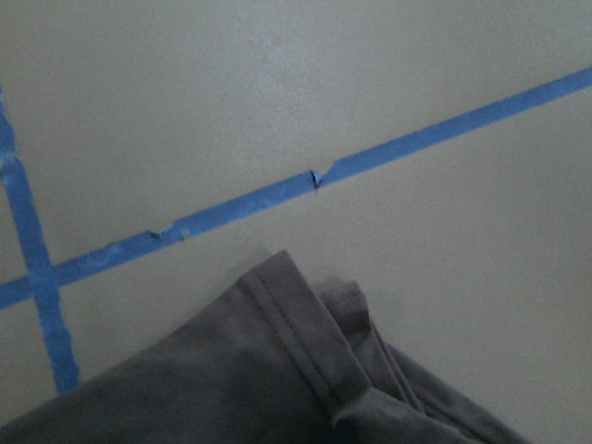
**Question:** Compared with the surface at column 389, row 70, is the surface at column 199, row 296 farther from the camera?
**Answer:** no

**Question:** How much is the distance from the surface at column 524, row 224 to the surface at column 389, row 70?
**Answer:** 104 millimeters

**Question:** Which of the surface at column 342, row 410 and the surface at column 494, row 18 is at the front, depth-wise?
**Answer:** the surface at column 342, row 410

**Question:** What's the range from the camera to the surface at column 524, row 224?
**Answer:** 205 millimeters

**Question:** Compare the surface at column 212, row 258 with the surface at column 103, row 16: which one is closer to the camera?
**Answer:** the surface at column 212, row 258

